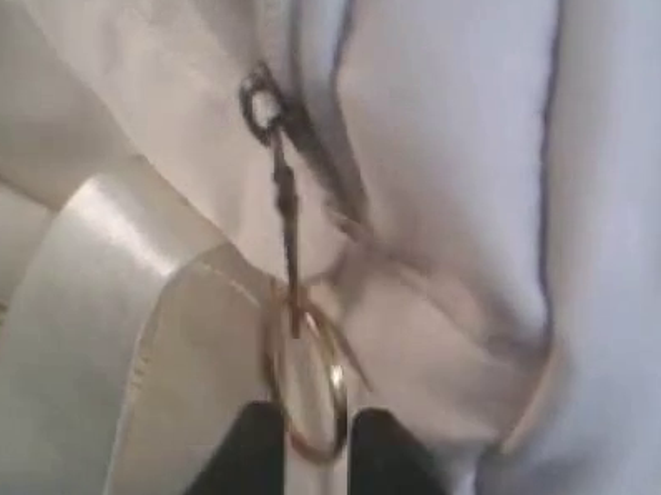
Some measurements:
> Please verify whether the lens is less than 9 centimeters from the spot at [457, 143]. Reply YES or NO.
NO
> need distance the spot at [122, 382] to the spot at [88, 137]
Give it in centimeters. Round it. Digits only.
6
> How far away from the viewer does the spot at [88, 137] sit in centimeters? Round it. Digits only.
19
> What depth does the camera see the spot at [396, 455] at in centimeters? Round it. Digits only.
10
